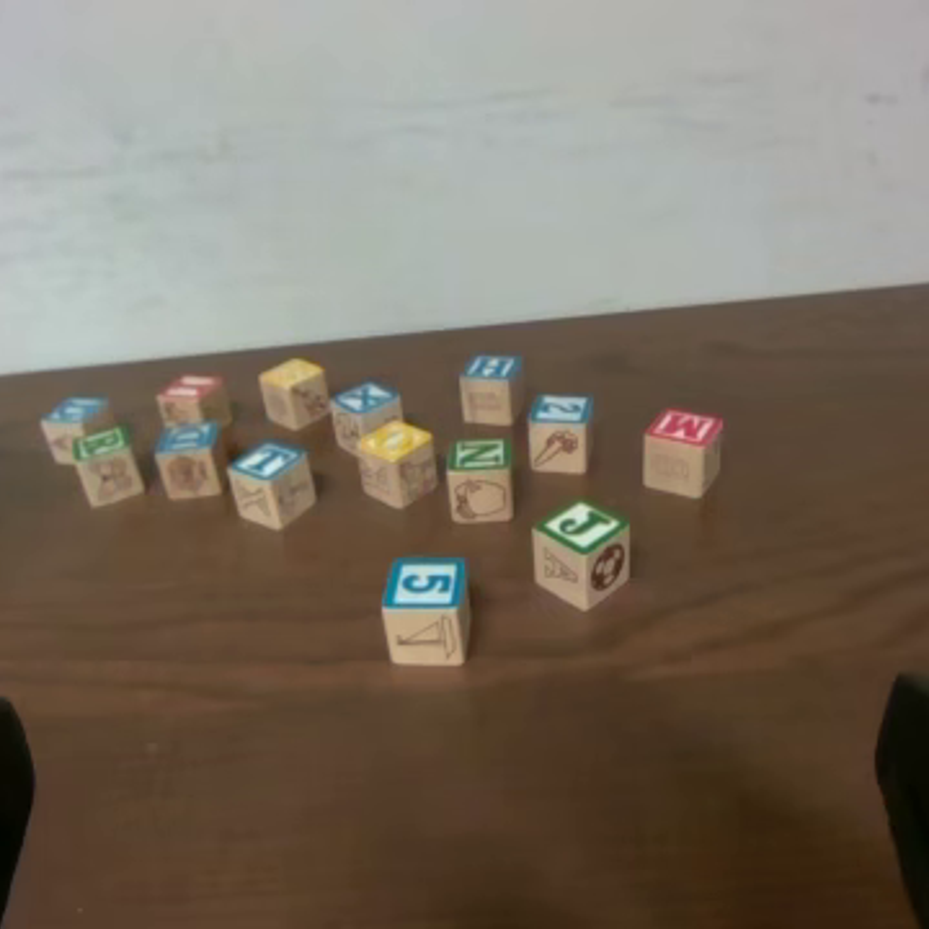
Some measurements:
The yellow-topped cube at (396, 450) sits 42.3 centimetres from the camera.
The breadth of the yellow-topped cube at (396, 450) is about 3.7 centimetres.
